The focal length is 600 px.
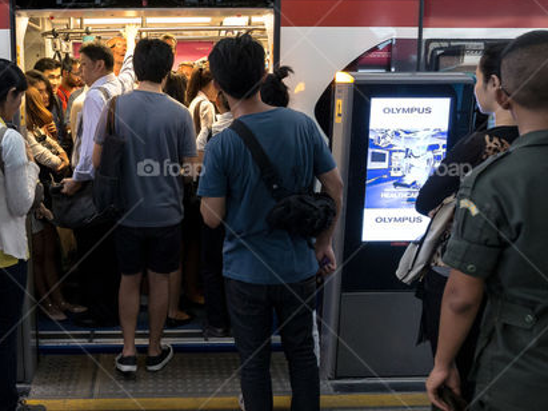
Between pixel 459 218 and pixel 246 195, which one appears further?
pixel 246 195

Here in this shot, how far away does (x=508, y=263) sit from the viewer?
5.87 feet

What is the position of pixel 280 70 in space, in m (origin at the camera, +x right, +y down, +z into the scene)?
(0.02, -0.76, 3.45)

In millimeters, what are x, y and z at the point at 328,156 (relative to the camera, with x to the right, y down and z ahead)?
(213, -211, 2681)

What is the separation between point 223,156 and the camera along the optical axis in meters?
2.49

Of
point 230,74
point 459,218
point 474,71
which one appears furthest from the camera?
point 474,71

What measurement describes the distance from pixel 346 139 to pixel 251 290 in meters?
1.24

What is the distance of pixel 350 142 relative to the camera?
137 inches

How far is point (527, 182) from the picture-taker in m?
1.73

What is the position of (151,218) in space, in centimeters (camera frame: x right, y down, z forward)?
(-71, 7, 335)

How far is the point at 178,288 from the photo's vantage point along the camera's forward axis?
3819 millimetres

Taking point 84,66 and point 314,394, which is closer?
point 314,394

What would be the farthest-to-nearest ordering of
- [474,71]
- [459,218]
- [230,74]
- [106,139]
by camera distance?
[474,71], [106,139], [230,74], [459,218]

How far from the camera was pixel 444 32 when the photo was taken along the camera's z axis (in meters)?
4.12

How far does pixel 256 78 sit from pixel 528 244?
1218 mm

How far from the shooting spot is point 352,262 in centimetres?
367

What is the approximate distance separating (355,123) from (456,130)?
1.94ft

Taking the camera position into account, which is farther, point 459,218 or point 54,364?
point 54,364

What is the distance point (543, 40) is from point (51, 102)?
11.9 ft

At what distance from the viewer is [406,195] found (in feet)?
12.1

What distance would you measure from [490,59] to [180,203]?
1.75 m

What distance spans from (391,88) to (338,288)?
1.18 metres

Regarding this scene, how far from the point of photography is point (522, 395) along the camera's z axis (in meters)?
1.83
